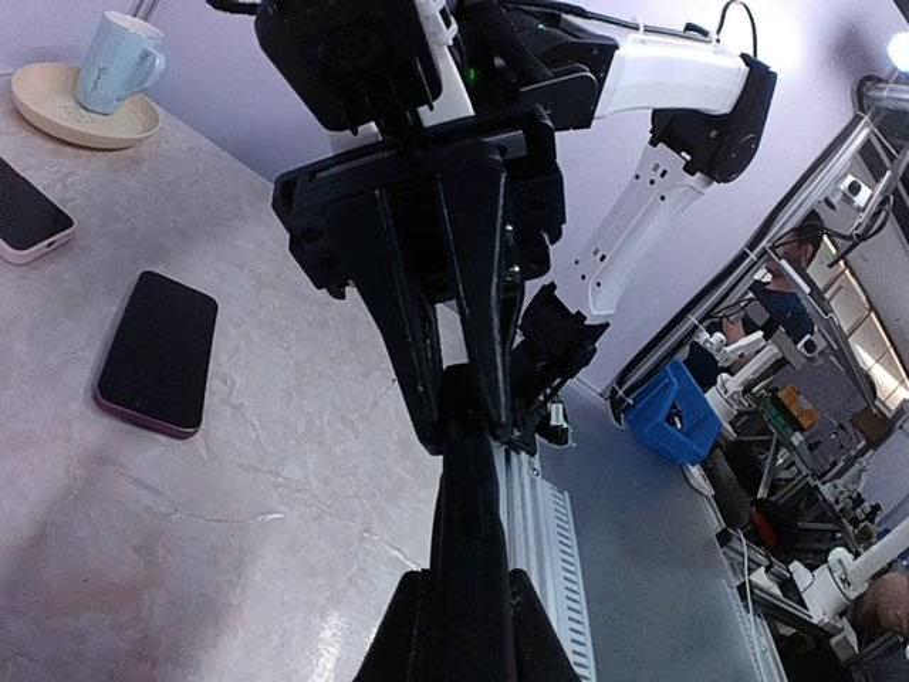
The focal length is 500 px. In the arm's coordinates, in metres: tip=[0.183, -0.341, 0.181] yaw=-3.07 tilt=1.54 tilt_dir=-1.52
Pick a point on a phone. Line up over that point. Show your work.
Phone: at (152, 377)
Where the gripper would land: (462, 590)
Gap right in the image ≈ -0.121 m
Gap up in the image ≈ 0.176 m
Image right, in the arm's axes = (cos(yaw), sin(yaw)) = (cos(-3.07), sin(-3.07)) = (-0.997, -0.072)
Image up, in the arm's axes = (-sin(yaw), cos(yaw)) = (0.072, -0.997)
Move = gap right × image right + gap up × image up = -0.121 × (-0.997, -0.072) + 0.176 × (0.072, -0.997) = (0.133, -0.167) m
Target = tip + move = (0.183, -0.341) + (0.133, -0.167) = (0.316, -0.508) m
Length of the move = √(0.133² + (-0.167)²) = 0.213 m
Lined up before the move (within 0.02 m)? 0.213 ≥ 0.02, so no
